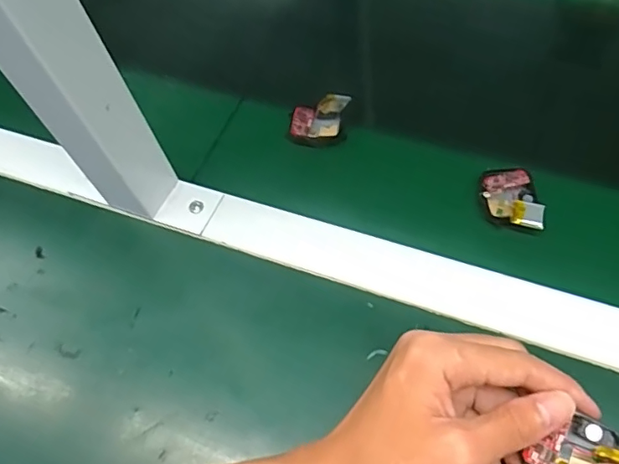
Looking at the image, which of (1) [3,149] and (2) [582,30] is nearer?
(1) [3,149]

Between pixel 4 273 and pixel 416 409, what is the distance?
1.014ft

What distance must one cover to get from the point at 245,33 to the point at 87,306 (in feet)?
1.00

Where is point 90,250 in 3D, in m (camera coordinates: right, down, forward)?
(-0.158, 0.014, 0.394)

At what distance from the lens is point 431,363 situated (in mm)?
246

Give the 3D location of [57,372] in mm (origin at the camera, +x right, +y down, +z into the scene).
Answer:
(-162, 90, 351)

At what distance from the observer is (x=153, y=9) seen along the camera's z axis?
1.698ft

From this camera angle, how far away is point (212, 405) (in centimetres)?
32.8

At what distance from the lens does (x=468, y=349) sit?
250 millimetres

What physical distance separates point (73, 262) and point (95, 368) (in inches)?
3.33

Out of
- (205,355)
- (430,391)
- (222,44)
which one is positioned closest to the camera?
(430,391)

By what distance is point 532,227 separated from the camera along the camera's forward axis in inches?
13.75

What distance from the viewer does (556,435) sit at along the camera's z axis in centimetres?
25.1

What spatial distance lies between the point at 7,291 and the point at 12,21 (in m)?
0.20

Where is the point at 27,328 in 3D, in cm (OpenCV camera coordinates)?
(-19.0, 6.5, 36.9)

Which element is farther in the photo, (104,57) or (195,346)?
(195,346)

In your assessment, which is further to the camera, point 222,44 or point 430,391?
point 222,44

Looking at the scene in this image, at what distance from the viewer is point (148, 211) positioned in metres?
0.40

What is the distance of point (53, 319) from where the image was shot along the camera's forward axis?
1.220 feet

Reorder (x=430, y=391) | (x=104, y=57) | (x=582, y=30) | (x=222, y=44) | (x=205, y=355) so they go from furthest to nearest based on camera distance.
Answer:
(x=582, y=30) > (x=222, y=44) > (x=205, y=355) > (x=104, y=57) > (x=430, y=391)

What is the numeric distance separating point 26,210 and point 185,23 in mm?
235

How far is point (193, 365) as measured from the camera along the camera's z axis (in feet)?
1.12

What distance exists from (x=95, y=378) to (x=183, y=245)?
105 millimetres
